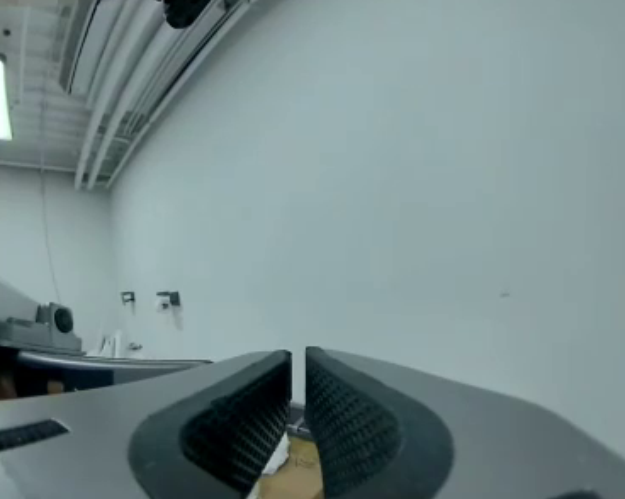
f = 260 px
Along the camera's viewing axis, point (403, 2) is 0.61 meters out.
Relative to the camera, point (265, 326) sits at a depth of 1.05 meters.
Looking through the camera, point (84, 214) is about 2.50 meters away.
